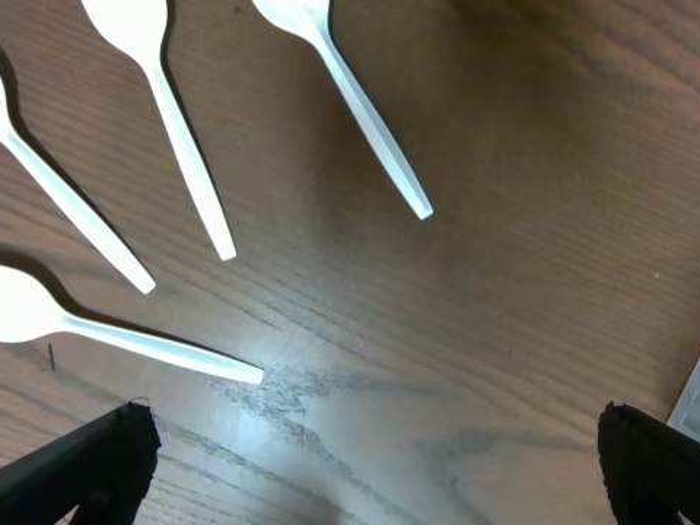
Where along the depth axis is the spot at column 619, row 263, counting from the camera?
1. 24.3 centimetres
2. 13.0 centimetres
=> 1.
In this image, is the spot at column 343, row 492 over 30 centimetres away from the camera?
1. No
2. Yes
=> 1.
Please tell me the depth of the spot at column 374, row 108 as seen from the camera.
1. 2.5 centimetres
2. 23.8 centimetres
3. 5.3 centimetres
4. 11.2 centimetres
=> 2.
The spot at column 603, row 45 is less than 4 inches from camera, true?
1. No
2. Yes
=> 1.
